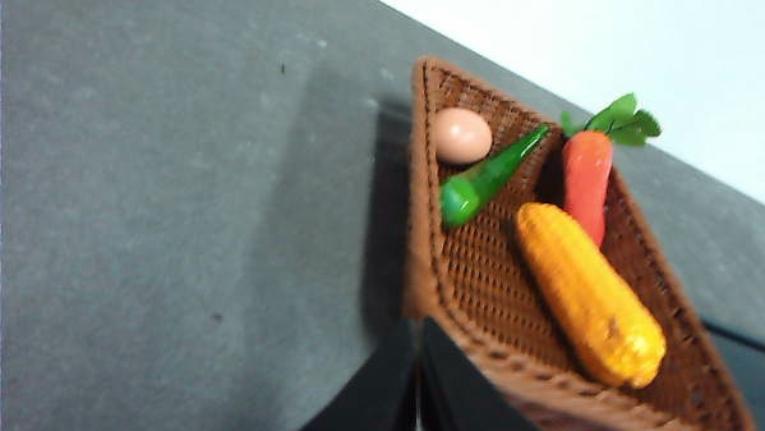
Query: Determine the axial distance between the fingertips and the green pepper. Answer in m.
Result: 0.238 m
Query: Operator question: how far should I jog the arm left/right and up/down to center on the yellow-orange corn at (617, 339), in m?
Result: right: 0.109 m; down: 0.117 m
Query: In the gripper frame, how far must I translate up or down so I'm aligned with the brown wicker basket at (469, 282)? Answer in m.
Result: down: 0.106 m
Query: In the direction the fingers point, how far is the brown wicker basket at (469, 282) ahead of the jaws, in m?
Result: 0.211 m
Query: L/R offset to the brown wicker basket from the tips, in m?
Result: right: 0.030 m
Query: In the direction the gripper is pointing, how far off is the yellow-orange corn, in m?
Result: 0.167 m
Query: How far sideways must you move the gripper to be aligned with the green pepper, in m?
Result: right: 0.031 m
